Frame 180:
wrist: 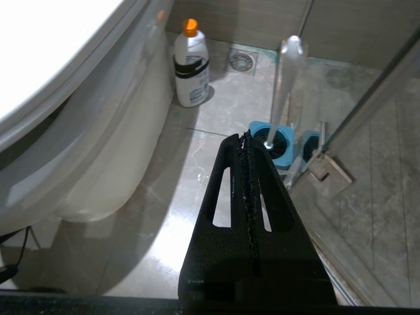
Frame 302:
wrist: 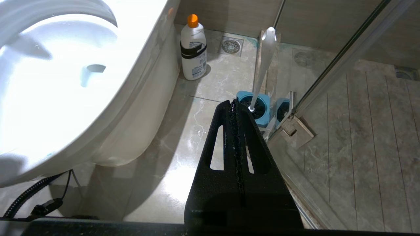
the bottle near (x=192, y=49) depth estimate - 66.0 cm
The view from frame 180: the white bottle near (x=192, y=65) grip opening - 8.6 cm
